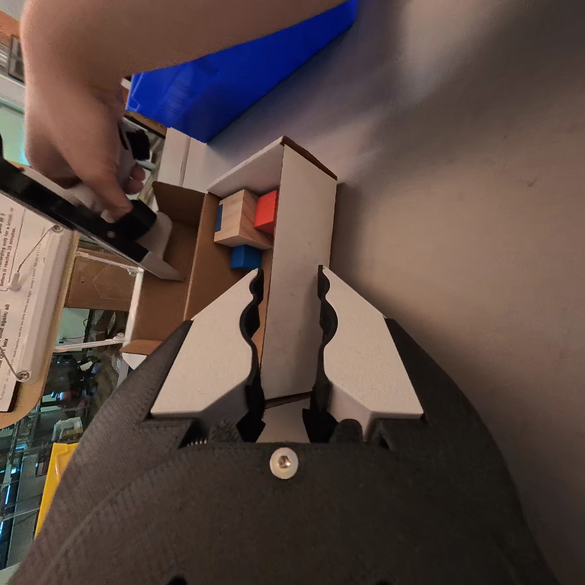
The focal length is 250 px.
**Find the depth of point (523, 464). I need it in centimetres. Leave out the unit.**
9.4

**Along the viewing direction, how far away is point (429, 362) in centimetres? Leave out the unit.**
7.7

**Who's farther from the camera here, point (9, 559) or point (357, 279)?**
point (9, 559)

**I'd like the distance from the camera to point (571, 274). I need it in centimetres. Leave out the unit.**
9.3

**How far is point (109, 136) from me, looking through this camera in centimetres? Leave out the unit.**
17.7

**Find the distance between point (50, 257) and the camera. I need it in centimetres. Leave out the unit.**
31.6

